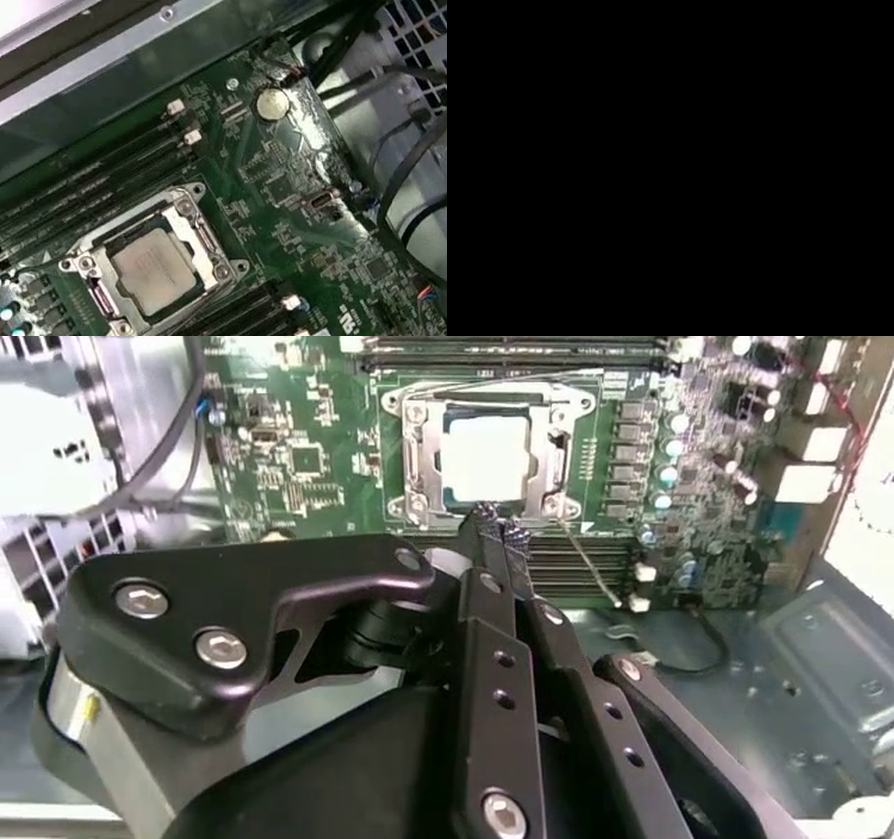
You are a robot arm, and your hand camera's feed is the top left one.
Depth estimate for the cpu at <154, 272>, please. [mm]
283 mm or so.
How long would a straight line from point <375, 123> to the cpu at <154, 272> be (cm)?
approx 17.6 cm
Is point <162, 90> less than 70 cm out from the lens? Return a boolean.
True
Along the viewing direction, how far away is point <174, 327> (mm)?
289 mm from the camera.
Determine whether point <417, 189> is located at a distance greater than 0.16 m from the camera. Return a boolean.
True
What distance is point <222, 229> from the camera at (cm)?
It's about 29.8 cm away.
